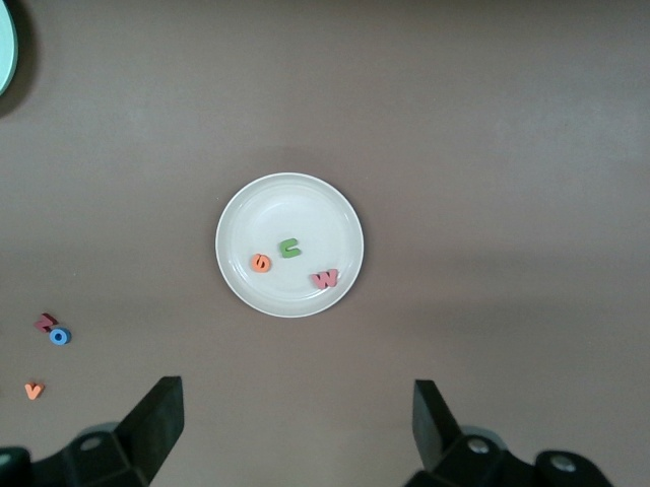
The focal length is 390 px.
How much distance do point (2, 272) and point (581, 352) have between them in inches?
33.66

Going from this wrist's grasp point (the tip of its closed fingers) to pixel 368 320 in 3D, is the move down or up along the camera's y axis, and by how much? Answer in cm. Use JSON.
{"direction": "down", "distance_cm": 4.9}

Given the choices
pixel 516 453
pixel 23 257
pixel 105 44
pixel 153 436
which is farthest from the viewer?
pixel 516 453

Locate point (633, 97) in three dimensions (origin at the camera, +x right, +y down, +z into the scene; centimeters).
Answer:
(40.3, -19.5, 51.4)

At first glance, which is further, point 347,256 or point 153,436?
point 347,256

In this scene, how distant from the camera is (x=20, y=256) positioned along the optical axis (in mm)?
560

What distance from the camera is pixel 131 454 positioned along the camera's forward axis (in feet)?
0.371

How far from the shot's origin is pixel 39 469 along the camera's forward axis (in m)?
0.103

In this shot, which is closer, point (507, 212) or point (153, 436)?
point (153, 436)

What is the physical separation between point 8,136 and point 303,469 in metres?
0.645

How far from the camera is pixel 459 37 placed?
1.651 feet

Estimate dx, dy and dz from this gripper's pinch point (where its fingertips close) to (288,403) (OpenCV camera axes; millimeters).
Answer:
(-48, 181, 432)

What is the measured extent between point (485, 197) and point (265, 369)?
15.87 inches

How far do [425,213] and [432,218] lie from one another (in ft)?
0.040

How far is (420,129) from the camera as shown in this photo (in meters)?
0.524

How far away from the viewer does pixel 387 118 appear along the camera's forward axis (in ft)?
1.712

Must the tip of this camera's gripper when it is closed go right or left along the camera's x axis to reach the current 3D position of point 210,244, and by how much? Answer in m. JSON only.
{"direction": "left", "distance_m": 0.154}

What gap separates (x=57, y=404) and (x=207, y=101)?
514 mm

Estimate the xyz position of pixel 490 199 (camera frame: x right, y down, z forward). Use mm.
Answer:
(224, -63, 539)

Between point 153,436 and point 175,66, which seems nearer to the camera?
point 153,436

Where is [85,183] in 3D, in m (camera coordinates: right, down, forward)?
(-0.335, -0.086, 0.541)

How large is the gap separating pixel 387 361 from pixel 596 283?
1.050ft

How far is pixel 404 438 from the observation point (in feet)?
1.980

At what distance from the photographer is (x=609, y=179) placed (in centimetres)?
53.2

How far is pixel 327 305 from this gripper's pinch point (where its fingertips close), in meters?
0.386

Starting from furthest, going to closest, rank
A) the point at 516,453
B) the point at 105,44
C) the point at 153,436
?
the point at 516,453 → the point at 105,44 → the point at 153,436

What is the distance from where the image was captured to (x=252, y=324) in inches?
22.62
